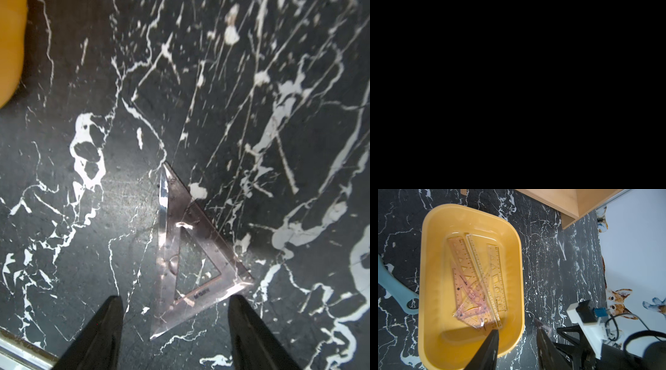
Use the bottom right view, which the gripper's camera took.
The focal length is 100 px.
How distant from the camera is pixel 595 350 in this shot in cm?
19.2

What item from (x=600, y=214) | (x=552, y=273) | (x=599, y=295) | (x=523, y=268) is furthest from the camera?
(x=600, y=214)

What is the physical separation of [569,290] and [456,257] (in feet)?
1.297

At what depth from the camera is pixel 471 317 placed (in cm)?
21.5

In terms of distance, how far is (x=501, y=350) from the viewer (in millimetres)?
186

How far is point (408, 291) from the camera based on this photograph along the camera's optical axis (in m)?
0.172

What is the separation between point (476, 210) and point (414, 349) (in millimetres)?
248

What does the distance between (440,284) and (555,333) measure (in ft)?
1.159

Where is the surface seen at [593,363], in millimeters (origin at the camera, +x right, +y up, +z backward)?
(142, -152, -192)

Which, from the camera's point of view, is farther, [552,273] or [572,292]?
[572,292]

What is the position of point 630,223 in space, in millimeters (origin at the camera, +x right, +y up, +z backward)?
(570, 258, -510)

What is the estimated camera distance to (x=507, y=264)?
0.260m

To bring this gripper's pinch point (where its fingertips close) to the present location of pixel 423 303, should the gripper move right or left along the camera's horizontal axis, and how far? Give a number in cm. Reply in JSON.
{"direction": "left", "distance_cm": 12.6}

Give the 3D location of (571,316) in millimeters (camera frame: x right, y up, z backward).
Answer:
(113, -77, -214)

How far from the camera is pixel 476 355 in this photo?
0.063 meters

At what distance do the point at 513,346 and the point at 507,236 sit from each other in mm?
218

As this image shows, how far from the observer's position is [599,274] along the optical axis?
1.784 ft

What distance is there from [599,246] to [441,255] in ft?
2.426

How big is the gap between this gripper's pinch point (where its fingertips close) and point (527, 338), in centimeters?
22.0

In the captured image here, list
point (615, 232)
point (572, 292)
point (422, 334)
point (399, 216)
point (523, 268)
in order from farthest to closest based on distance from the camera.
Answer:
point (615, 232) > point (572, 292) > point (523, 268) > point (399, 216) > point (422, 334)

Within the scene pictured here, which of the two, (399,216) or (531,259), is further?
(531,259)

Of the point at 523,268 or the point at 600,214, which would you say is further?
the point at 600,214

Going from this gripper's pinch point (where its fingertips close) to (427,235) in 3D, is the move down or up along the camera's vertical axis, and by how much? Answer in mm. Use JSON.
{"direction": "up", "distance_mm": 107}

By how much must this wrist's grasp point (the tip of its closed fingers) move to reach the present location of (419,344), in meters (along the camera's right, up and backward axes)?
(-0.126, -0.029, -0.032)

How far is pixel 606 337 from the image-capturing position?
208 mm

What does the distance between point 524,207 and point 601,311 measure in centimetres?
32.9

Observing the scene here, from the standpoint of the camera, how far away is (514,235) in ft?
0.735
